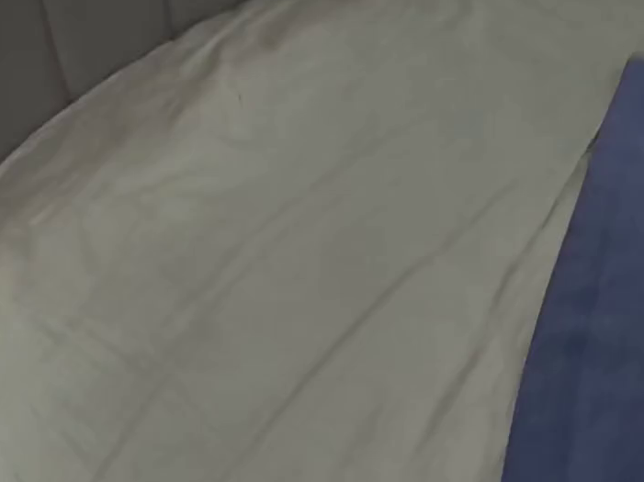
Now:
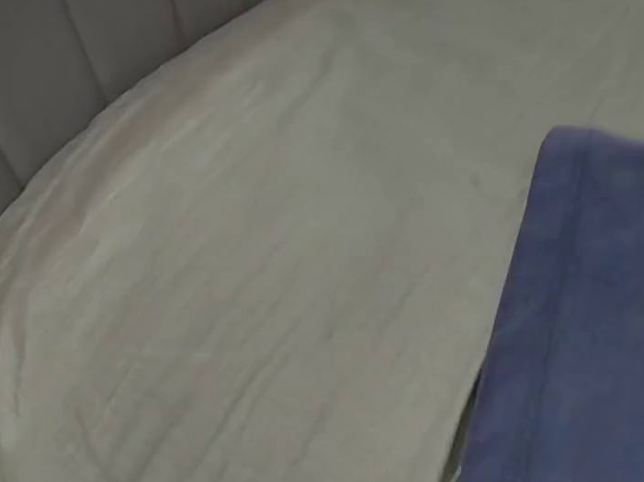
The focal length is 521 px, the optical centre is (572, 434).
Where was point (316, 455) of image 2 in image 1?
[545, 157]
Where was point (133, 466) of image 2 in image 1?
[395, 151]
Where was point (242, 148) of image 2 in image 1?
[423, 34]
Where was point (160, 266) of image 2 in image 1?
[380, 76]
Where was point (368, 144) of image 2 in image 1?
[528, 49]
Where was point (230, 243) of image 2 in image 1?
[443, 74]
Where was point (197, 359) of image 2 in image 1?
[440, 115]
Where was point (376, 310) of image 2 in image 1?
[566, 114]
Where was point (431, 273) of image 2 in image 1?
[594, 107]
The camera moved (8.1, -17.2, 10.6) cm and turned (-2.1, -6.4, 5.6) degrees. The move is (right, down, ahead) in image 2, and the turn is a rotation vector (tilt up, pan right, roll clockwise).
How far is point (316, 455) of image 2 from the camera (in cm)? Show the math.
Same point in image 1: (545, 157)
Lens distortion: too large to triangulate
Depth by eye ≈ 15.6 cm
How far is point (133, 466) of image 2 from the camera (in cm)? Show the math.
Same point in image 1: (395, 151)
Lens distortion: too large to triangulate
Depth by eye ≈ 15.3 cm
